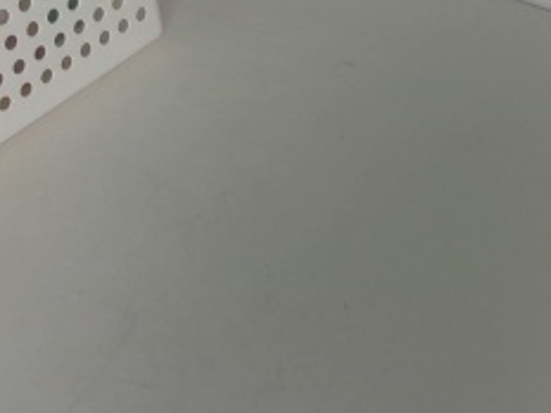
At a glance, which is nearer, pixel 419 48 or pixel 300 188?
pixel 300 188

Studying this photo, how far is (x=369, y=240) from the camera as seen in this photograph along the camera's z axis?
547 millimetres

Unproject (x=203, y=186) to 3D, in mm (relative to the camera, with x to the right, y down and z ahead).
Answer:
(-39, -11, 596)

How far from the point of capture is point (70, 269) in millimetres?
559

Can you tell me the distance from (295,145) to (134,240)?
0.353 ft

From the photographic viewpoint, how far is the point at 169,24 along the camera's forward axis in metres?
0.729

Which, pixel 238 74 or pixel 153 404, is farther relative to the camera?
pixel 238 74

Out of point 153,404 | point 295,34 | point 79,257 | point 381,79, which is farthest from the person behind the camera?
point 295,34

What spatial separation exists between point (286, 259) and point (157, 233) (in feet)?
0.239

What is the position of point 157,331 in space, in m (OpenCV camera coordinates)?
(-0.055, 0.059, 0.519)

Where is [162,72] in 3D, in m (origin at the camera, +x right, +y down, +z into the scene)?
(-0.069, -0.083, 0.686)

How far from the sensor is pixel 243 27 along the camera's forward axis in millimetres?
716

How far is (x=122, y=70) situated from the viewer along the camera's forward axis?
69.4cm

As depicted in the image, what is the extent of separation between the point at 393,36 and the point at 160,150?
17.1cm

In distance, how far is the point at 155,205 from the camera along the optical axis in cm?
58.9

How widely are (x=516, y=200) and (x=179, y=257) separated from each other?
17.7 cm

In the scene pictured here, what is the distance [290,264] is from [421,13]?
242 mm

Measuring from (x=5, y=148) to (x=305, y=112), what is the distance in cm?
17.2

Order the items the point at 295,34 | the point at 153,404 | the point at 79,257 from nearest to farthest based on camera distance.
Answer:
the point at 153,404 < the point at 79,257 < the point at 295,34

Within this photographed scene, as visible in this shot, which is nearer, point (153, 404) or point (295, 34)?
point (153, 404)

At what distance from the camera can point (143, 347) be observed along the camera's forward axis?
1.682 ft

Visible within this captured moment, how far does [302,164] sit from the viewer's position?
1.967 ft

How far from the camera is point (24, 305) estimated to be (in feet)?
1.785
